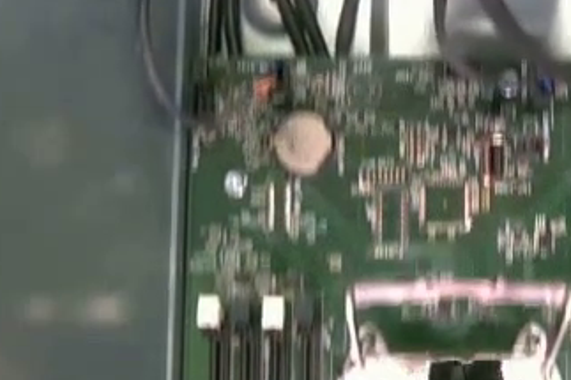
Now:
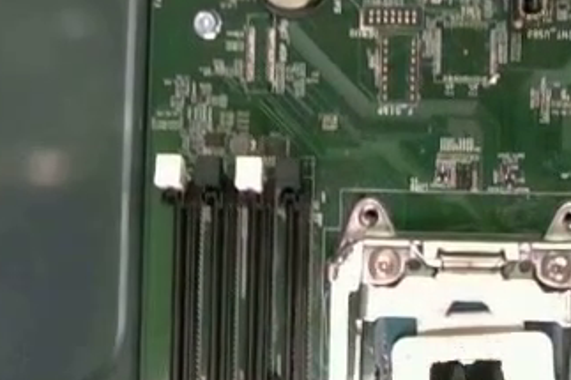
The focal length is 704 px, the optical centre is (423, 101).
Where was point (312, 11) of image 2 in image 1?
[320, 172]
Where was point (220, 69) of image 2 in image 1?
[246, 219]
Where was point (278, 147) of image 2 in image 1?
[294, 281]
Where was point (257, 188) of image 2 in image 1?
[278, 326]
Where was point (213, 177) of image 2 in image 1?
[243, 315]
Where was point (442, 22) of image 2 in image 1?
[426, 178]
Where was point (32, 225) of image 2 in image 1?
[111, 374]
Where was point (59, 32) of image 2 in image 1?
[128, 217]
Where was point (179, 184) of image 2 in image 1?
[216, 322]
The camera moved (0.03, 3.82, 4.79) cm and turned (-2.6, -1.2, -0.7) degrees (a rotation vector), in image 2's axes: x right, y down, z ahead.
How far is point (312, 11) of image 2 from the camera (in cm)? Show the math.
Same point in image 1: (320, 172)
Lens distortion: small
With the camera's turn undone = (320, 172) rotated by (2.6, 1.2, 0.7) degrees = (335, 139)
Disparity in y = 139 - 11 = 128 px
Pixels from centre = 139 - 101 = 38 px
Depth = (focal length * move down - pixels from centre * move ahead) / disparity = (704 * 3.82 - 38 * 4.79) / 128 = (2689.28 - 182.02) / 128 = 2507.26 / 128 = 19.6 cm
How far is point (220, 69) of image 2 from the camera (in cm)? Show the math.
Same point in image 1: (246, 219)
Lens distortion: small
With the camera's turn undone = (246, 219) rotated by (2.6, 1.2, 0.7) degrees = (261, 184)
Disparity in y = 184 - 69 = 115 px
Pixels from centre = 184 - 101 = 83 px
Depth = (focal length * move down - pixels from centre * move ahead) / disparity = (704 * 3.82 - 83 * 4.79) / 115 = (2689.28 - 397.57) / 115 = 2291.71 / 115 = 19.9 cm
